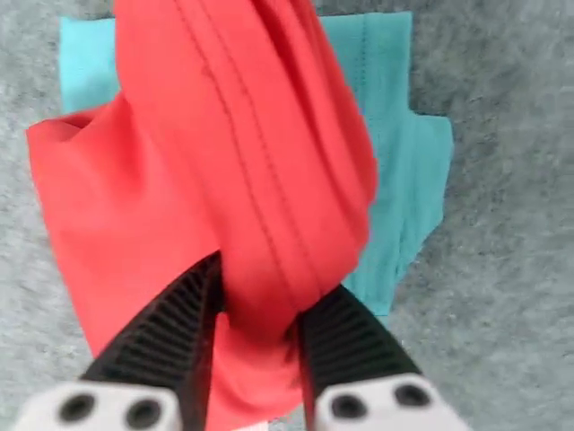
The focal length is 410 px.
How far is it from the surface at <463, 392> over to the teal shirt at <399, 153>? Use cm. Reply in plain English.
The surface at <463, 392> and the teal shirt at <399, 153> sit about 14.5 centimeters from each other.

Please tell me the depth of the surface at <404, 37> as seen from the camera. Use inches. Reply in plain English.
In camera coordinates, the surface at <404, 37> has a depth of 6.6 inches.

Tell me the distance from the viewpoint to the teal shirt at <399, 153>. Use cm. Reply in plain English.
The distance from the camera to the teal shirt at <399, 153> is 17.4 centimeters.

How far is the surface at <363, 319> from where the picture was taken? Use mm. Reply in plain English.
The depth of the surface at <363, 319> is 100 millimeters.

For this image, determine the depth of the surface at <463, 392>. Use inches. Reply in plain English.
The range from the camera to the surface at <463, 392> is 8.9 inches.

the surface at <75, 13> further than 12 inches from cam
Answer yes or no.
no

